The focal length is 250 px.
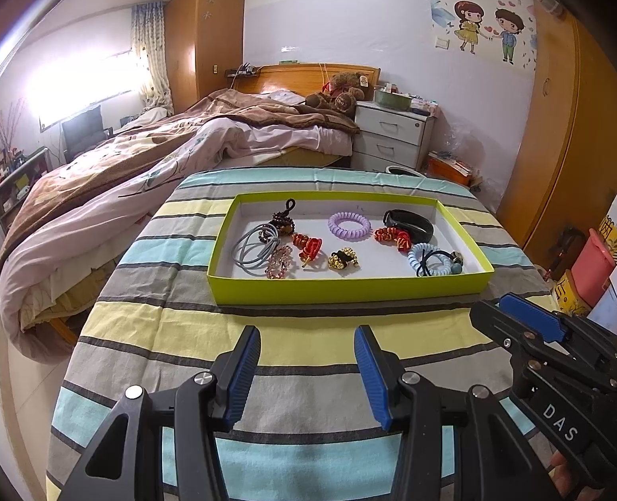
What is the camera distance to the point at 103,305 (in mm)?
180

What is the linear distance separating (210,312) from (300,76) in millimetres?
2054

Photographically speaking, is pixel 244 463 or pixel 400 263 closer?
pixel 244 463

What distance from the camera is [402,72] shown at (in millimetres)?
1259

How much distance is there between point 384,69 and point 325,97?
1.797 ft

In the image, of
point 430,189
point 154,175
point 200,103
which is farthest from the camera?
point 200,103

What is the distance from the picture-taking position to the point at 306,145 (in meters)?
1.02

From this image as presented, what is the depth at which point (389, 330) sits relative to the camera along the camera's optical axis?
0.620 feet

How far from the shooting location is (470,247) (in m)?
0.24

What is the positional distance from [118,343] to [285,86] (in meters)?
2.17

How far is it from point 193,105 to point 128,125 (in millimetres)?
814

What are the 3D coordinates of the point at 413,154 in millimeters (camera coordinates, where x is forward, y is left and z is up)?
(1147, -557, 522)

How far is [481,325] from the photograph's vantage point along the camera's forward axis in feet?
0.38

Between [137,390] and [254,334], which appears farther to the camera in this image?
[254,334]

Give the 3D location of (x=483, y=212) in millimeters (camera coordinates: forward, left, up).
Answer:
(370, -329, 78)

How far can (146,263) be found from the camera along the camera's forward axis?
231mm

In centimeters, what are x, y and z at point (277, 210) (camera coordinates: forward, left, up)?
(31.1, 4.0, 5.2)

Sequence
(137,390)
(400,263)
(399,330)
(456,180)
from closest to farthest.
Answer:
(137,390)
(399,330)
(400,263)
(456,180)

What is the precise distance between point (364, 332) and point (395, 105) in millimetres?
1329

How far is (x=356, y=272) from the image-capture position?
9.32 inches

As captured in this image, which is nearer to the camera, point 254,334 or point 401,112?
point 254,334

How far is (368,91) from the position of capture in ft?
4.27

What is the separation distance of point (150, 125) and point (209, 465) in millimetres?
2264
